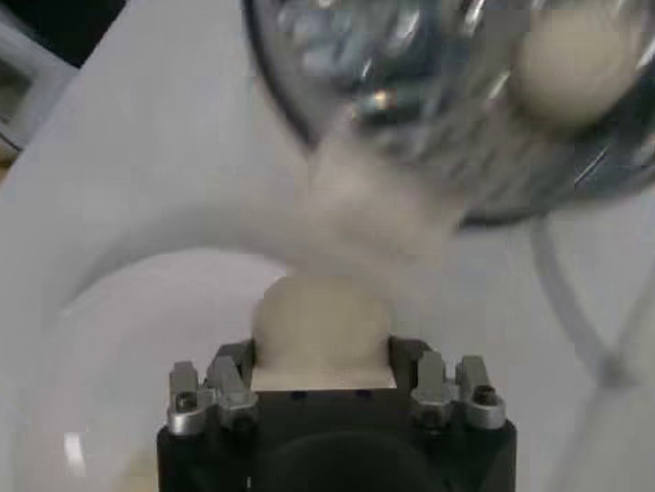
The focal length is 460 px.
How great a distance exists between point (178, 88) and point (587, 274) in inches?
17.93

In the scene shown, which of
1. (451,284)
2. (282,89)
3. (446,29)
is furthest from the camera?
(451,284)

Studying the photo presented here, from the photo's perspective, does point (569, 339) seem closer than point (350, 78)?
No

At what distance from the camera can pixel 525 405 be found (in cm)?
47.1

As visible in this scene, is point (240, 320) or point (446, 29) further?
point (240, 320)

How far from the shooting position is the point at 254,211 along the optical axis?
43.0cm

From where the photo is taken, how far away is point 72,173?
40.0 cm

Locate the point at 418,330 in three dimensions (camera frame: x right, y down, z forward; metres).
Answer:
(0.089, 0.082, 0.454)

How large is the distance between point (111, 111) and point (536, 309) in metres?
0.457

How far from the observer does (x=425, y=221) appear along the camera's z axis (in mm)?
250

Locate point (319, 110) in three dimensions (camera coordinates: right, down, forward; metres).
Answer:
(-0.005, -0.084, 0.288)

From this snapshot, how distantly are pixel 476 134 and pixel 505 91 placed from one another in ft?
0.125

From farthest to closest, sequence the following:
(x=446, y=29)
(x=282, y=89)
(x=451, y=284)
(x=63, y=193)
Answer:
(x=451, y=284), (x=63, y=193), (x=446, y=29), (x=282, y=89)

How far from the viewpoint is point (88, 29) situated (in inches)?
34.06

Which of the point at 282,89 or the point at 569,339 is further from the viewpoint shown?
the point at 569,339

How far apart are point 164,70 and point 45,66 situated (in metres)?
0.646

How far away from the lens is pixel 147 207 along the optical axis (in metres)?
0.411

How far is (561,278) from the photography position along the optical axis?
0.487m

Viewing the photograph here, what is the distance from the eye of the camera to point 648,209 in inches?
20.08

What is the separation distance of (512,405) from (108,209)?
0.433 m

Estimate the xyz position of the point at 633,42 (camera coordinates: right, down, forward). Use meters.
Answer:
(0.183, -0.121, 0.279)

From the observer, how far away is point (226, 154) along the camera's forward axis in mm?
428

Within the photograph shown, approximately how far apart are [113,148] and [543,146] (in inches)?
13.88
